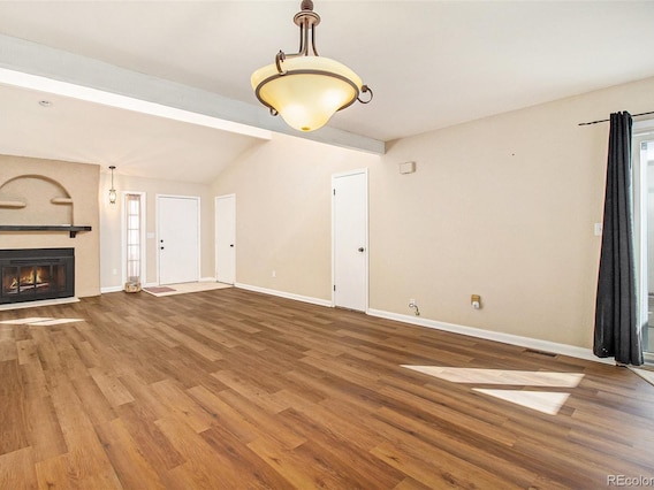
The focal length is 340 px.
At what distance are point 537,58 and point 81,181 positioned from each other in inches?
286

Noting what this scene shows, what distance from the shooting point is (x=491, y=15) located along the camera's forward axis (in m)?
2.04

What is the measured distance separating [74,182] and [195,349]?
4895mm

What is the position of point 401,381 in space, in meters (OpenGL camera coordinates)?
(0.60, -1.12, -2.82)

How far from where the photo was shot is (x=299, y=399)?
2482 mm

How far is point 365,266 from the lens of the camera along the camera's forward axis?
5.11 metres

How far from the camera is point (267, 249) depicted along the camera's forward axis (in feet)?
22.4

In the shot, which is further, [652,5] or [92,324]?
[92,324]

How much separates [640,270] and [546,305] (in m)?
0.81

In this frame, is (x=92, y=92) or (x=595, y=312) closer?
(x=595, y=312)

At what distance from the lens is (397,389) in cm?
267

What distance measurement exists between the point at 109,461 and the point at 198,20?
2.53 meters

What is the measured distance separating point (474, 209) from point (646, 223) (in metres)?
1.46

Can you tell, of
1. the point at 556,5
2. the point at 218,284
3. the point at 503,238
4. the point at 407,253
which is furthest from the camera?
the point at 218,284

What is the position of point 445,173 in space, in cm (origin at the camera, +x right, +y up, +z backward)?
(145, 89, -428)

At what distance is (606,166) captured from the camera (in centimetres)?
321

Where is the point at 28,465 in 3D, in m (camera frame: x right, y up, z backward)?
(-1.56, -1.15, -1.71)

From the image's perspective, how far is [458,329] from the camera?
4.19 meters

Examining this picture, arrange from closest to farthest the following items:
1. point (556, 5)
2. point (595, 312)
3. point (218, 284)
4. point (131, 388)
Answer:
1. point (556, 5)
2. point (131, 388)
3. point (595, 312)
4. point (218, 284)

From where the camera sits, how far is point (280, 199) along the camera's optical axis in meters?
6.51

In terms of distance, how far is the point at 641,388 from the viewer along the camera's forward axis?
2.73m

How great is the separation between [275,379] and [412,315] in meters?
2.39
